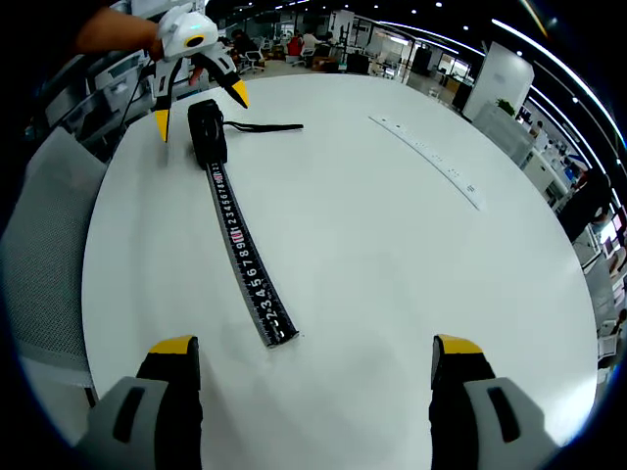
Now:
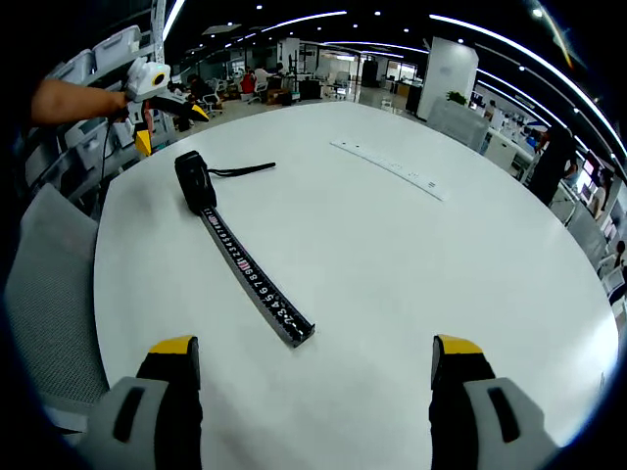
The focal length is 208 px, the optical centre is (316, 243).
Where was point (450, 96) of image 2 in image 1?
[499, 103]
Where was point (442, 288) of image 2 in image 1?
[457, 313]
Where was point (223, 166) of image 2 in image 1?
[246, 121]
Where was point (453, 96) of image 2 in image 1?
[502, 104]
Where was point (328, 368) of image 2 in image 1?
[305, 379]
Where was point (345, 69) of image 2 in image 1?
[397, 51]
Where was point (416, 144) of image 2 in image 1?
[460, 141]
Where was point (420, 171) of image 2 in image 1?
[461, 171]
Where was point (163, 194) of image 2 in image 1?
[176, 142]
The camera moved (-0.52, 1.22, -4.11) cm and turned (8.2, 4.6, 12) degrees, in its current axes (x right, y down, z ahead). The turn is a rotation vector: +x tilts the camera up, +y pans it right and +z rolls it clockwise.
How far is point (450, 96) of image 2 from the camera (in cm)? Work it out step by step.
Same point in image 1: (499, 103)
Lens distortion: too large to triangulate
Estimated depth ≈ 216.5 cm
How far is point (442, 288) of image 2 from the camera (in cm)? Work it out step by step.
Same point in image 1: (457, 313)
Lens distortion: too large to triangulate
Estimated depth ≈ 21.3 cm
